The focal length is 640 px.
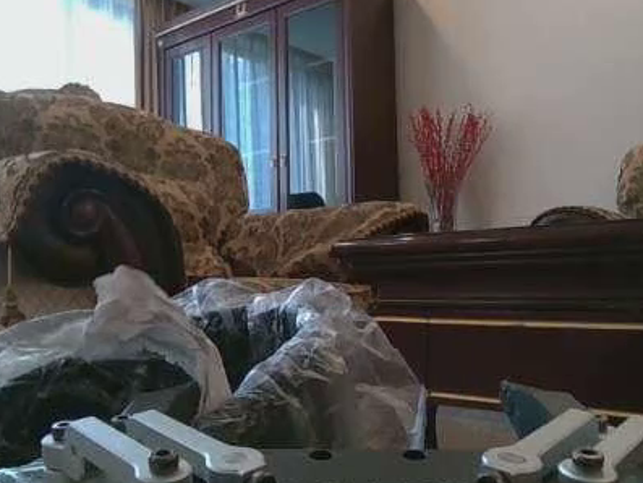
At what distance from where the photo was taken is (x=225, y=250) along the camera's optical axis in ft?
6.270

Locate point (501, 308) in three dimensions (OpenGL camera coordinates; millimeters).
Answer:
(202, -76, -713)

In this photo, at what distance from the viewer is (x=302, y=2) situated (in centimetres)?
322.6

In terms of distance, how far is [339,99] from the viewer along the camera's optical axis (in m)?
3.065

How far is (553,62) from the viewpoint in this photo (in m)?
2.816

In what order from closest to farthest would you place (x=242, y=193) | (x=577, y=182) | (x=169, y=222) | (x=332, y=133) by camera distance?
(x=169, y=222) < (x=242, y=193) < (x=577, y=182) < (x=332, y=133)

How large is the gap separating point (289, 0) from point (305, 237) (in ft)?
6.424

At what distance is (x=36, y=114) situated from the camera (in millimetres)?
1575

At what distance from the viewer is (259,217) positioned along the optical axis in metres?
1.935

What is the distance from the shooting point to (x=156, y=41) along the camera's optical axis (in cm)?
396.7

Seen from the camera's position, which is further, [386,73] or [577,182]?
[386,73]

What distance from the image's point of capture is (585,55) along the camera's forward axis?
2.726 metres

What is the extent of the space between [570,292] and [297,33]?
9.463 ft

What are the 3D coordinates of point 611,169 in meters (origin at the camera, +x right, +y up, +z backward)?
(1.207, 0.299, -2.635)

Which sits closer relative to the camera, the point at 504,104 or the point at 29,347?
the point at 29,347

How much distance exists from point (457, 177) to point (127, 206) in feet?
6.956

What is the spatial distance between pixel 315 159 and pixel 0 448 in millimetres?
2951

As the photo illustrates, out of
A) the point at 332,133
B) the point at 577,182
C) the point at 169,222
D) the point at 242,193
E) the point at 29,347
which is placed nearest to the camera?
the point at 29,347

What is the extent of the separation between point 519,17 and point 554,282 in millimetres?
2584

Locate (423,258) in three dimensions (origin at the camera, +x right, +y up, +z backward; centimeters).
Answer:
(12.2, -2.1, -75.9)

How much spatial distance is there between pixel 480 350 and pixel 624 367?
15.7 cm

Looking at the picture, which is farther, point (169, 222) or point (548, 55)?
point (548, 55)

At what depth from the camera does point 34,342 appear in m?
0.370
